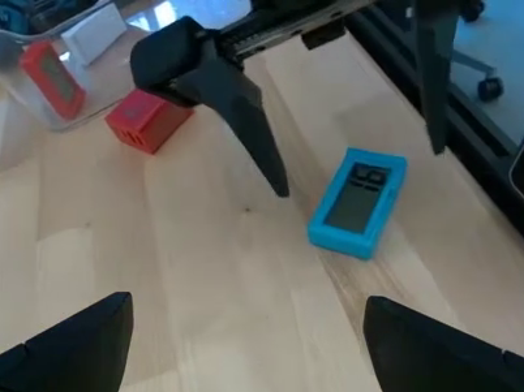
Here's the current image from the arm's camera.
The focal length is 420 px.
To line the tool tip up with the red plug block near (x=144, y=119), do you move up or down in the image? Up.
Along the direction of approach, how far does the red plug block near (x=144, y=119) lie ahead of the tips? Round it. Say it as you would aloud. Twenty-three centimetres.
how much left or right till im lined up with the red plug block near (x=144, y=119)
Round it. Say it as you would aloud. Left by six centimetres.
